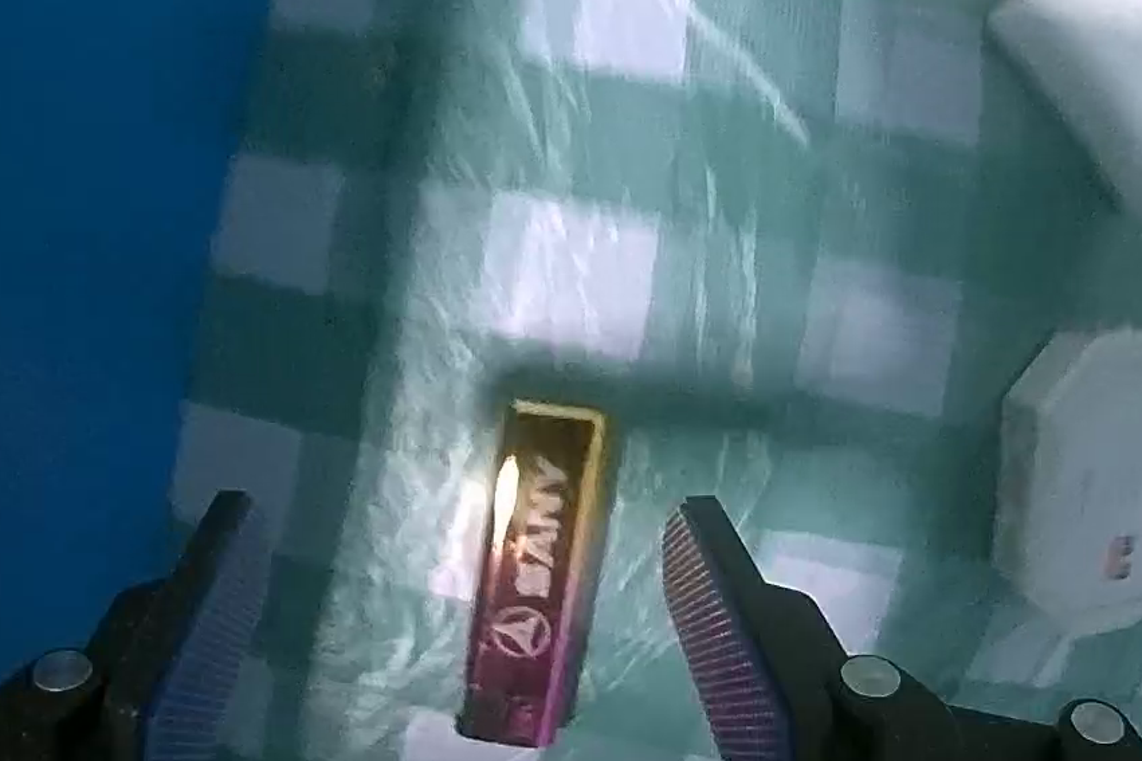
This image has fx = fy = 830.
> What width must the gripper clear to close on the shiny purple bar at pixel (x=544, y=579) (centimetres)?
2.5 centimetres.
> distance from the shiny purple bar at pixel (x=544, y=579) to the tabletop at pixel (x=765, y=66) (centimetres)?
12.0 centimetres.
